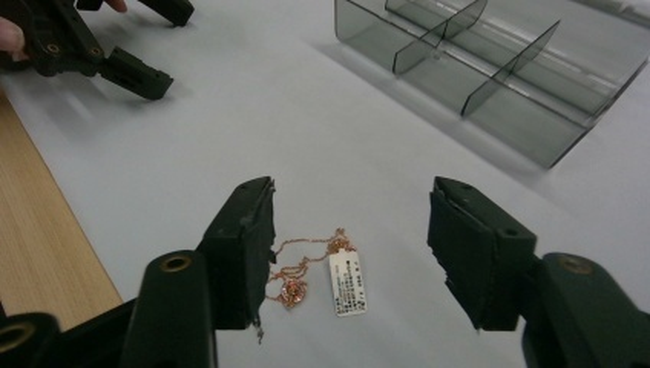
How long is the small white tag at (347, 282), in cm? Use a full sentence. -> In the real world, the longest dimension of the small white tag at (347, 282) is about 3.3 cm.
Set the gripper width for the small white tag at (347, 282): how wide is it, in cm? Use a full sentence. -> In reality, the small white tag at (347, 282) is 1.6 cm wide.
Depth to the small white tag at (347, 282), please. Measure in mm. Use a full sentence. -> The range from the camera to the small white tag at (347, 282) is 168 mm.
